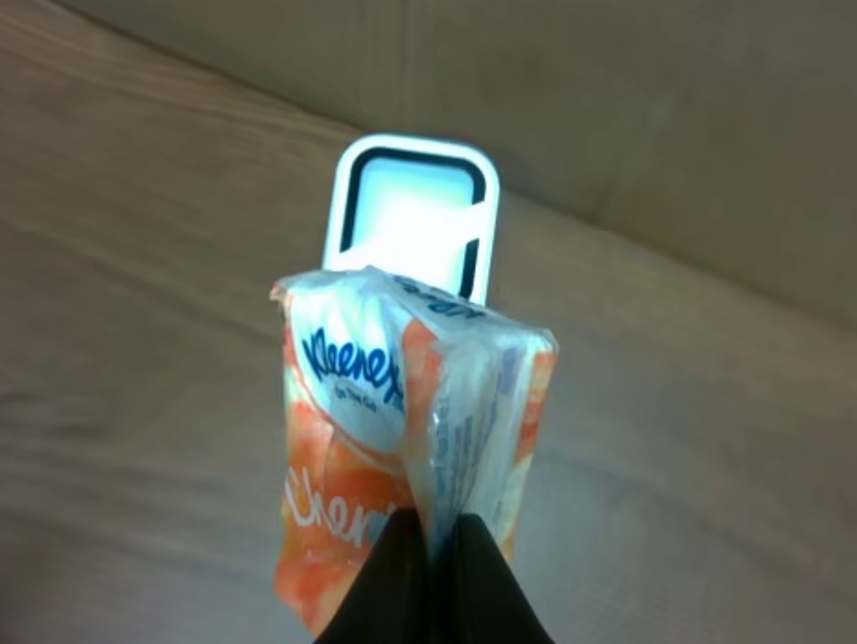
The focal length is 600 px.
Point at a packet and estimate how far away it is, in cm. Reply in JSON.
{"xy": [419, 373], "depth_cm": 8.9}
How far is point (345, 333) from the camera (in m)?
0.098
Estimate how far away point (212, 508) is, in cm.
34.1
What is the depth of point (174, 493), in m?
0.344
